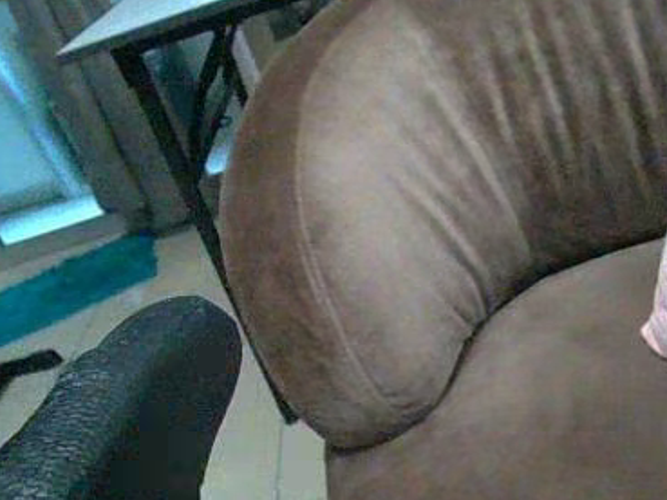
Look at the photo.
Q1. Is the point at 568,67 in excess of 900 millimetres from the lens? Return a boolean.
A1. False

Q2. please estimate depth for the point at 563,85
(Unit: mm) Leave out the unit.
A2. 715

Q3. What distance separates the point at 6,464 from the camera in mm? Leave out the unit.
A3. 67

Q4. what depth is the point at 629,439 at
(Unit: mm) Leave out the unit.
A4. 542

